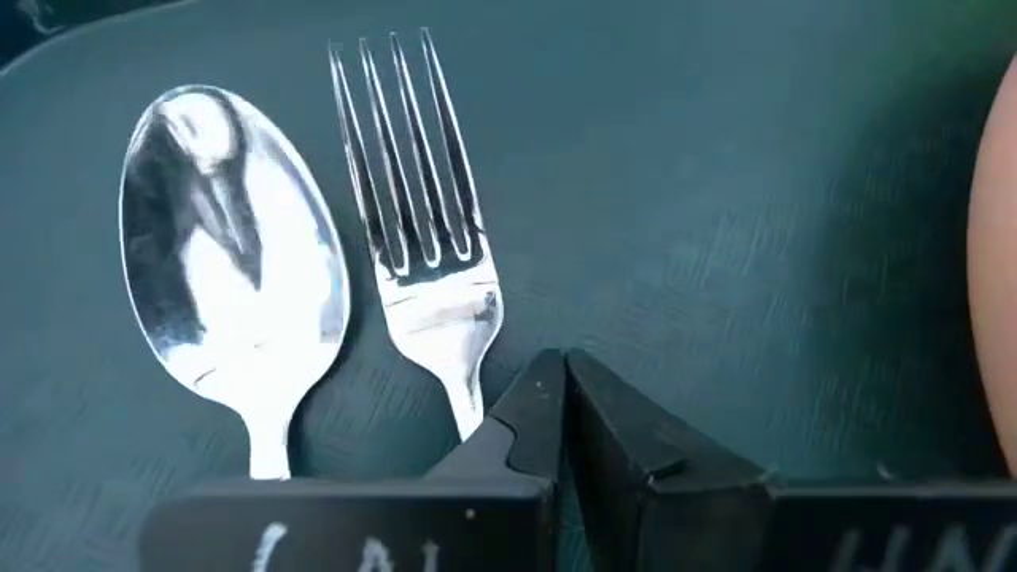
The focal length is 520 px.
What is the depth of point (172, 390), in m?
0.116
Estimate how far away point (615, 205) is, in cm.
13.0
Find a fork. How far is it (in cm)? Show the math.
Position in the image: (439, 293)
Endpoints: (369, 248), (481, 220)
Span in pixels = sqrt((481 - 369)^2 + (248 - 220)^2) = 115 px
Physical span ≈ 2.7 cm
Distance = focal length * physical span / span in pixels = 520 * 2.7 / 115 = 12.2 cm
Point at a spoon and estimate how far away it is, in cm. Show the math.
Position in the image: (231, 251)
Endpoints: (132, 307), (342, 255)
Span in pixels = sqrt((342 - 132)^2 + (307 - 255)^2) = 216 px
Physical span ≈ 4.8 cm
Distance = focal length * physical span / span in pixels = 520 * 4.8 / 216 = 11.6 cm
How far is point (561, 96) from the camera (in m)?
0.134
